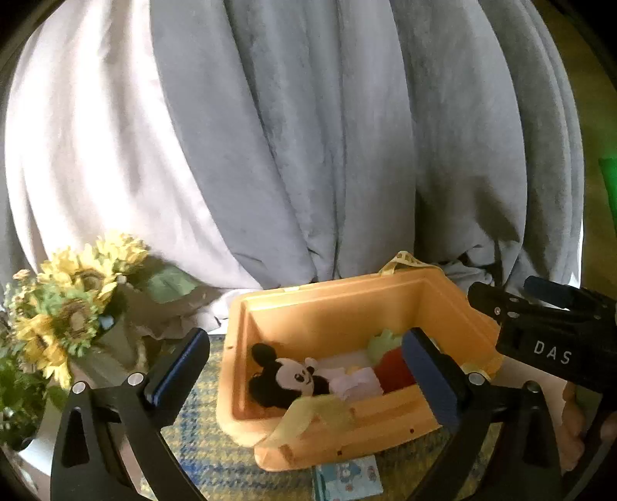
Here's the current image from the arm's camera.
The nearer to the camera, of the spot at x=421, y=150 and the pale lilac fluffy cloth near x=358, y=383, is the pale lilac fluffy cloth near x=358, y=383.
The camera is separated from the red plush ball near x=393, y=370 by 262 mm.
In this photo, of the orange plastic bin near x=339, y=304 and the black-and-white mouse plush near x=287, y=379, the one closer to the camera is the black-and-white mouse plush.
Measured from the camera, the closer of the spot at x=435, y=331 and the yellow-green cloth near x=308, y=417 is the yellow-green cloth near x=308, y=417.
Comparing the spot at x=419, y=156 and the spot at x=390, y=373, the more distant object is the spot at x=419, y=156.
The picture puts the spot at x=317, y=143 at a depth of 287 mm.
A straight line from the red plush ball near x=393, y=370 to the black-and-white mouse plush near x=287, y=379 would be 134 mm long.
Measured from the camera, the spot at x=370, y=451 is 205 mm away.
